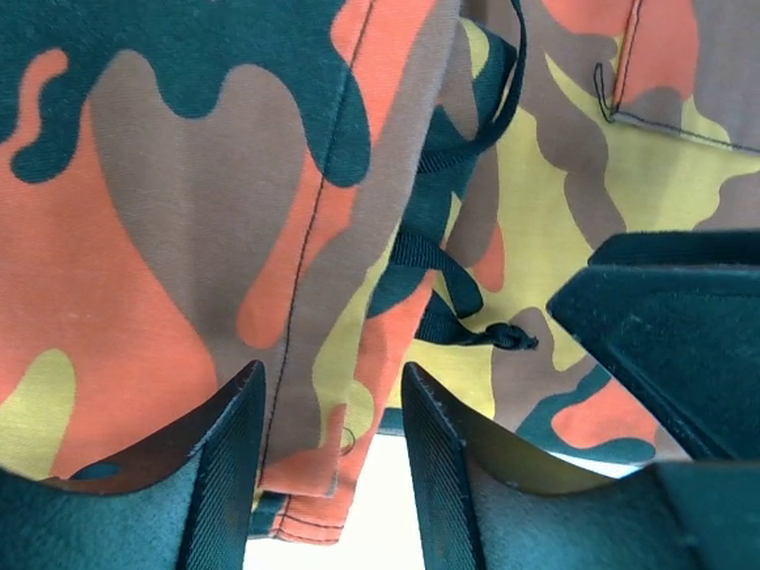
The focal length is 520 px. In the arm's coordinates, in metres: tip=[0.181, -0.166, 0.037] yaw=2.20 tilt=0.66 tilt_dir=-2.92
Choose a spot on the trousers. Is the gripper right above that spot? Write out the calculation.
Trousers: pixel (93, 235)
Going straight down, the gripper lands at: (322, 368)
Error right in the picture ≈ -0.059 m
Error up in the picture ≈ 0.043 m
Picture right, in the arm's axes = (cos(yaw), sin(yaw)) = (cos(2.20), sin(2.20)) = (-0.589, 0.808)
Picture up, in the arm's axes = (-sin(yaw), cos(yaw)) = (-0.808, -0.589)
Move = error right * picture right + error up * picture up = -0.059 * (-0.589, 0.808) + 0.043 * (-0.808, -0.589) = (0.000, -0.073) m
New position = tip + move = (0.181, -0.166) + (0.000, -0.073) = (0.181, -0.239) m
Length of the move = sqrt(0.000^2 + (-0.073)^2) = 0.073 m
Lined up (within 0.02 m)? 0.073 >= 0.02, so no
